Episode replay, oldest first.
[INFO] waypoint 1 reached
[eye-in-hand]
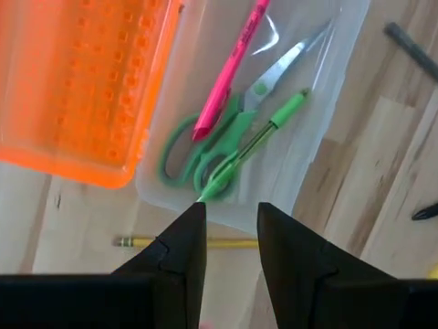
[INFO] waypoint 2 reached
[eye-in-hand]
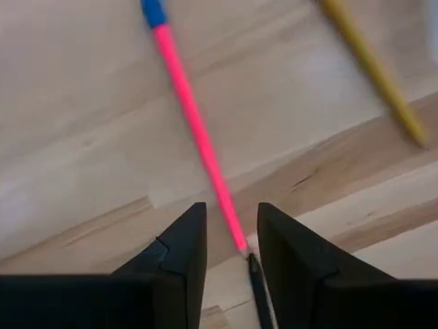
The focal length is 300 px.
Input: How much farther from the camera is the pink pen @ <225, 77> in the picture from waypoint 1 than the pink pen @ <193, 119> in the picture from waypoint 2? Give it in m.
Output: 0.066
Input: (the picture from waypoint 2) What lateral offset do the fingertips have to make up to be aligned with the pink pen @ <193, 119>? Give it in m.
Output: left by 0.020
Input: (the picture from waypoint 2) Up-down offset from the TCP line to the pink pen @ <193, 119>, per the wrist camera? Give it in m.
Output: up by 0.022
